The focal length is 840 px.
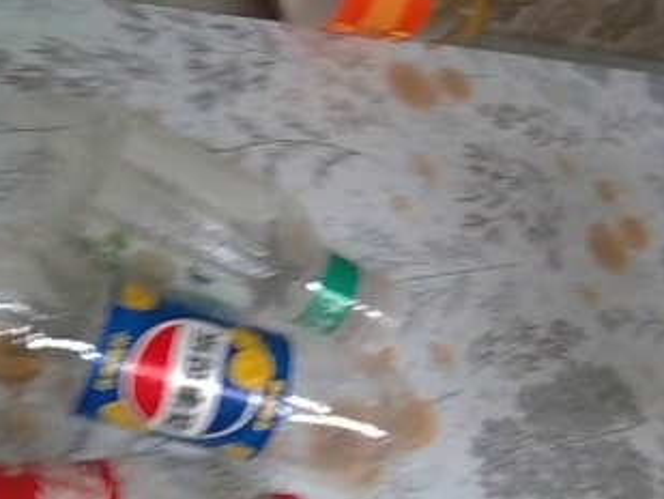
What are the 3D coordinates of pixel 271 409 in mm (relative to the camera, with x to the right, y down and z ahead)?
(-24, 65, 338)

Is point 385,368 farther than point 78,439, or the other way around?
point 385,368

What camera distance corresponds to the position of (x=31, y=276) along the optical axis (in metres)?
0.38

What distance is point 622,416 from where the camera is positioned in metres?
0.52

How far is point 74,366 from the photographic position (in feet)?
1.06

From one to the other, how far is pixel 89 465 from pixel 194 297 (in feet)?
0.34

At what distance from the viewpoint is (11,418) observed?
1.127ft

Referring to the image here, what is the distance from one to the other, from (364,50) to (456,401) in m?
0.24

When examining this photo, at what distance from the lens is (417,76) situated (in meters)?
0.58

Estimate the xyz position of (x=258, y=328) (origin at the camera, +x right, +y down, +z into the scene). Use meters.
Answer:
(-0.030, 0.034, 0.356)

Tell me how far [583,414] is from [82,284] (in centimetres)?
31.0

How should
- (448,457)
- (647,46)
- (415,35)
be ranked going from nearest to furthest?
(448,457) < (415,35) < (647,46)

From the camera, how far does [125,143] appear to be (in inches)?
14.90

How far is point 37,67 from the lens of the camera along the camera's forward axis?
0.44 m

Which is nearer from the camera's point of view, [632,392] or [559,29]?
[632,392]

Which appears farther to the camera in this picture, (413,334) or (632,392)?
(632,392)

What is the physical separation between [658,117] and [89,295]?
559mm

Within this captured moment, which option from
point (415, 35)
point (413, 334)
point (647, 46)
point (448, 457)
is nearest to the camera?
point (448, 457)

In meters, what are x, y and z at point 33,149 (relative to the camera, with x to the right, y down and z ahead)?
(-0.139, -0.045, 0.412)

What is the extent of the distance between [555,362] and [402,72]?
0.22 m

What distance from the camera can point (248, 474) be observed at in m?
0.38

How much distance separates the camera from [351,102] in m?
0.54

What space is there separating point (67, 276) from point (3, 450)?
0.259 ft
